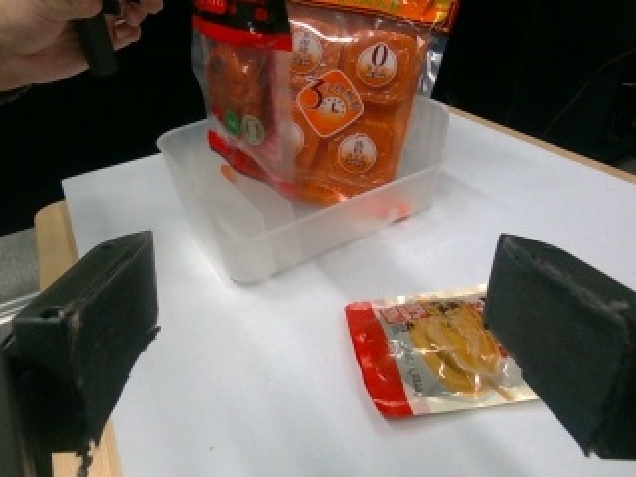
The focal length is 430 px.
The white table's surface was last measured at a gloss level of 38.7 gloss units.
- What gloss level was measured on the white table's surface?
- The table's surface measured 38.7 gloss units.
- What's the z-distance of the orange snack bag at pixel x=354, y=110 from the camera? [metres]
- ~0.398 metres
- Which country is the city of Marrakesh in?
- Morocco
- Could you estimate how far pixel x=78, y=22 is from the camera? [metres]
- ~0.311 metres
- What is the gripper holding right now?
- The gripper isn't holding anything.
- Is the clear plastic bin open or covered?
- Open
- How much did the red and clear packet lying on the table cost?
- Can't tell from the photo
